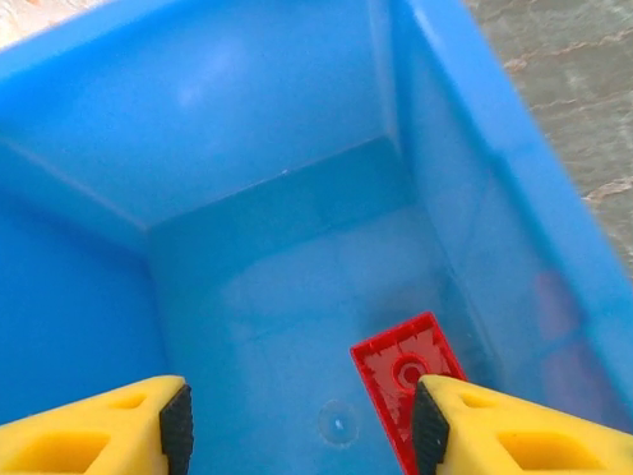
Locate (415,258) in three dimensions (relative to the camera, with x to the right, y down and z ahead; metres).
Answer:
(0.040, 0.008, 0.207)

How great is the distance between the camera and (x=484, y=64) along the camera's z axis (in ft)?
0.356

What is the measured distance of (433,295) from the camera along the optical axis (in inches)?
7.90

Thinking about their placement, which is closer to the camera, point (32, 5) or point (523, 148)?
point (523, 148)

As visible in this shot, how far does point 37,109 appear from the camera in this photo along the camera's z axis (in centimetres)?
14.9

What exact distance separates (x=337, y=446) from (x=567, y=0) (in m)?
0.226

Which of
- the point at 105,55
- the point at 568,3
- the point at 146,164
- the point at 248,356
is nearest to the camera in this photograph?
the point at 105,55

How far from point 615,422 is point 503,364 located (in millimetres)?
84

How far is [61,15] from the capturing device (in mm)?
296

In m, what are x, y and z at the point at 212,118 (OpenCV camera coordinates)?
(-0.037, -0.043, 0.175)

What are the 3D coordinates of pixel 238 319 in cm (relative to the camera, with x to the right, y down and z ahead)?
(-3.4, 3.5, 21.5)

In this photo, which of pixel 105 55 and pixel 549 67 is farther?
pixel 549 67

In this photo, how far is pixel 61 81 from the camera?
143mm

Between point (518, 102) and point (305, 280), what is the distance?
13.0cm

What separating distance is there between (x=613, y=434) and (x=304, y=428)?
0.143 metres

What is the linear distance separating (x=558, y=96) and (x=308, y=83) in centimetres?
12.1

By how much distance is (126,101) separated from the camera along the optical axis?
0.157m

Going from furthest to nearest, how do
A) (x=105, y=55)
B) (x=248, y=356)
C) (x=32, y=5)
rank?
1. (x=32, y=5)
2. (x=248, y=356)
3. (x=105, y=55)

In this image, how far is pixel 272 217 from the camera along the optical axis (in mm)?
225

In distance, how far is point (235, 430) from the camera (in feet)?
0.663

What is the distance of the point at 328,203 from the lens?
0.222m

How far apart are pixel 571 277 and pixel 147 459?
77 millimetres

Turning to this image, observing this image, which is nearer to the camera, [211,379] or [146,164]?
[146,164]
